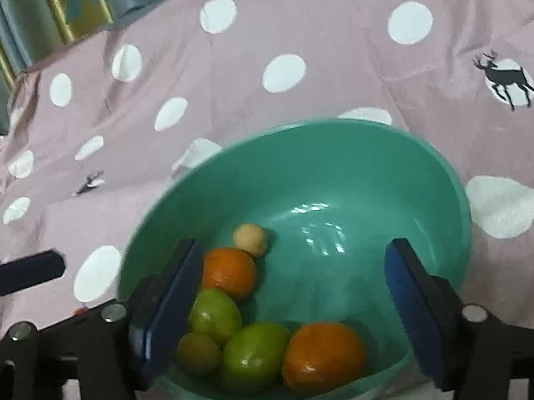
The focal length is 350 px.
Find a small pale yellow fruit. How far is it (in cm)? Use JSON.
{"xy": [249, 238], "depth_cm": 25.9}
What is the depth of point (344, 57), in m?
0.480
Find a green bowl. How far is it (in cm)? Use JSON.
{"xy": [442, 194], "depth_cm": 18.0}
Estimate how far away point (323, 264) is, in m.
0.244
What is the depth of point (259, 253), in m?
0.258
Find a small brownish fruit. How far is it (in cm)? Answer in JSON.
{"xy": [198, 354], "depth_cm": 16.4}
